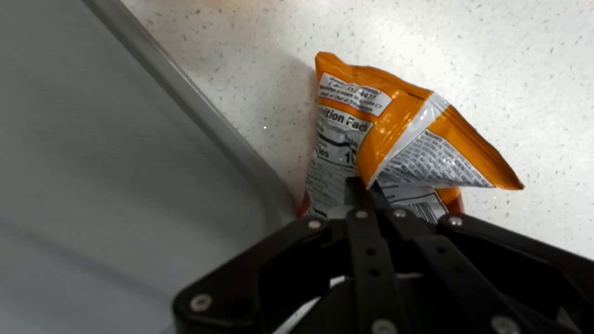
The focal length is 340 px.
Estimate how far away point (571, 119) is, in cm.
23.2
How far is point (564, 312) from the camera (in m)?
0.09
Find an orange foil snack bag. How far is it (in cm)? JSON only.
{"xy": [399, 139], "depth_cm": 15.4}
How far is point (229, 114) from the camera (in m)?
0.23
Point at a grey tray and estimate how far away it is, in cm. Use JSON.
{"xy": [143, 194], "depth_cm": 23.4}
